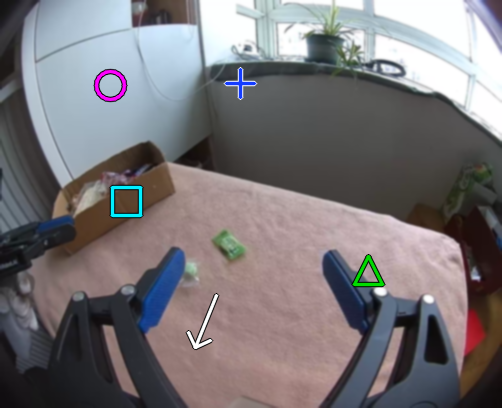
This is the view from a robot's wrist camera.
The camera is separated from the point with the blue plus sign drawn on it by 64.7cm.
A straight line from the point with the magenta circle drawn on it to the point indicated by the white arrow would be 60.7cm long.
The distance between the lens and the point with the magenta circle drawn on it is 35.4cm.
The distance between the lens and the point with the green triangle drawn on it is 20.0cm.
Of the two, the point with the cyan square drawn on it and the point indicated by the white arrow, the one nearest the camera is the point indicated by the white arrow.
